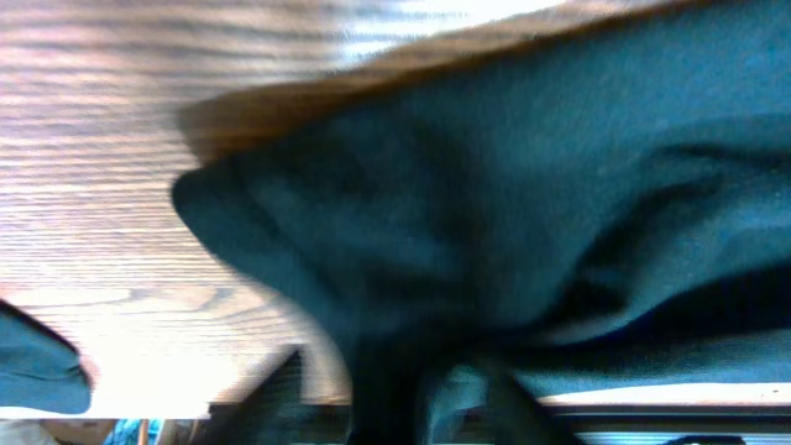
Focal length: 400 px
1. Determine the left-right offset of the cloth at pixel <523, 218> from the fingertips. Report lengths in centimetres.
Right 3.8cm.
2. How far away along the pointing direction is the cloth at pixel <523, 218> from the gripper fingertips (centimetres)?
About 3.6cm.
